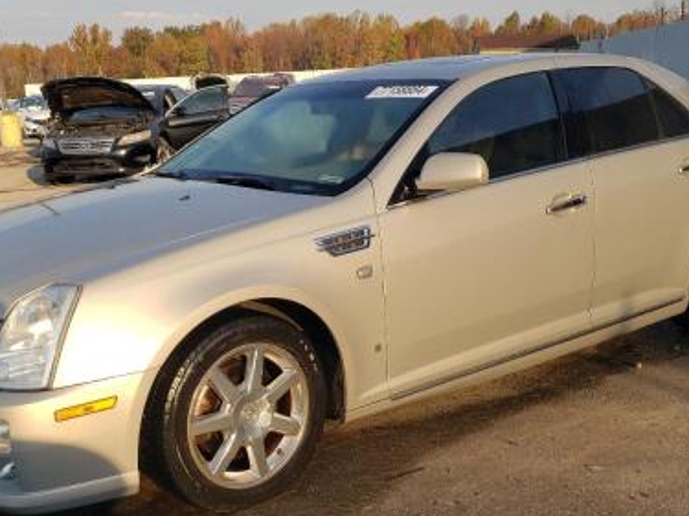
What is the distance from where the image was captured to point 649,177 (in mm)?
4801

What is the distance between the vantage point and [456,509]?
11.7ft

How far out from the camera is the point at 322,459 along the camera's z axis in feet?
13.4

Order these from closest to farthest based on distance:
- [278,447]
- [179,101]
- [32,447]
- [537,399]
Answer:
[32,447] < [278,447] < [537,399] < [179,101]

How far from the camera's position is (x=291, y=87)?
17.1 feet

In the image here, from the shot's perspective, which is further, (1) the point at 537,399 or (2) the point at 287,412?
(1) the point at 537,399

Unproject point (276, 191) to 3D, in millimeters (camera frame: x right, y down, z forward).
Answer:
(-289, -280, 4025)

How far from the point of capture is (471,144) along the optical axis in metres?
4.24

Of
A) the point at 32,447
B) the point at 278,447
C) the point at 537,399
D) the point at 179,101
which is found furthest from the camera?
the point at 179,101

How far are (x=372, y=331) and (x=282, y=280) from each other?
0.48m

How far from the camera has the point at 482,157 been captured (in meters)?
4.23

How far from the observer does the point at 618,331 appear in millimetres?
4799

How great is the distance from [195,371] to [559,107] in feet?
7.61

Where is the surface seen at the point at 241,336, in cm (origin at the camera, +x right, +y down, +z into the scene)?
(-38, 29, 345)

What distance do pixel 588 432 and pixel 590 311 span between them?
0.64m

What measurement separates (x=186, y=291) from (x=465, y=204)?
1362 mm

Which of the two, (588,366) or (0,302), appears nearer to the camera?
(0,302)

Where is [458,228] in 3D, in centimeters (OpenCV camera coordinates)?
(48, -12, 402)

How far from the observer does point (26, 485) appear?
311cm

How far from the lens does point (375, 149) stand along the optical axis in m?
4.09

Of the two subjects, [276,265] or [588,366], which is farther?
[588,366]

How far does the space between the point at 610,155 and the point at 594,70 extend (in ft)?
1.59

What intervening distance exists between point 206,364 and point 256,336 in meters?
0.23
